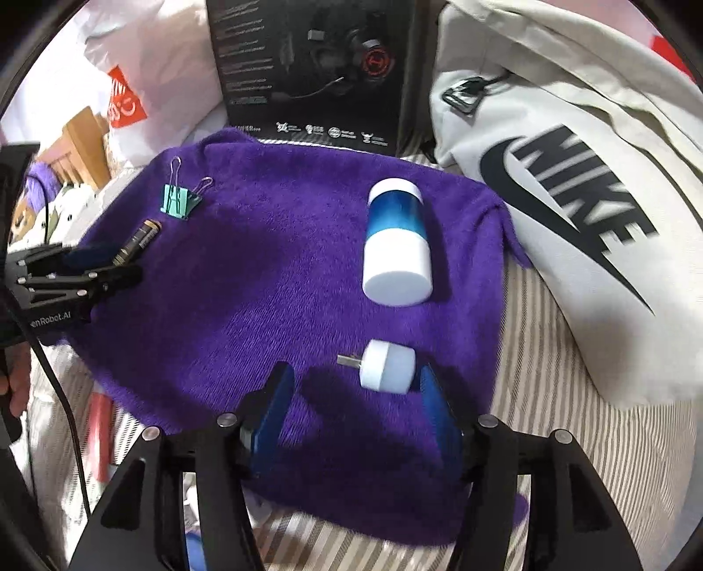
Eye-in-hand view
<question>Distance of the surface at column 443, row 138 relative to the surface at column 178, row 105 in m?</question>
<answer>0.288</answer>
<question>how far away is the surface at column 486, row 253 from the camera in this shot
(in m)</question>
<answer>0.140</answer>
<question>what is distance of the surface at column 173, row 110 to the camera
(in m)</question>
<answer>0.196</answer>
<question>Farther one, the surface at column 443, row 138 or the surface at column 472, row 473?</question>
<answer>surface at column 443, row 138</answer>
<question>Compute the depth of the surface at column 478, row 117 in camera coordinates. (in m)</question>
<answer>0.149</answer>
